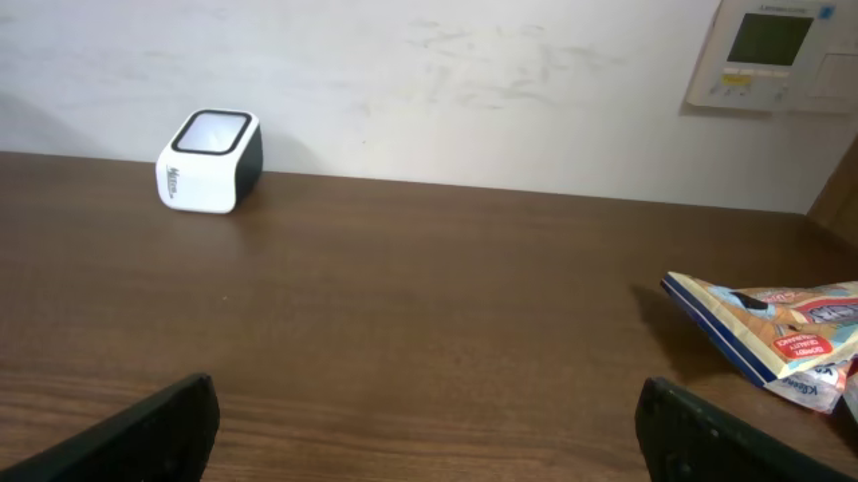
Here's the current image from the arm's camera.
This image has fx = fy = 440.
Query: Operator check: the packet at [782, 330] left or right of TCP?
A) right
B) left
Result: A) right
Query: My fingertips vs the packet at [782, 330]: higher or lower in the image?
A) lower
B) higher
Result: A) lower
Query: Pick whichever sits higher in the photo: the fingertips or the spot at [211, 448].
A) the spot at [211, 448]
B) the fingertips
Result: B) the fingertips
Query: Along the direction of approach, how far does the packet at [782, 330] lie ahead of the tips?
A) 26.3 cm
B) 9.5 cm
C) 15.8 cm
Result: C) 15.8 cm
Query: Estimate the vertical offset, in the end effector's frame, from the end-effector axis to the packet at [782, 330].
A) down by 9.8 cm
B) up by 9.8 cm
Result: A) down by 9.8 cm
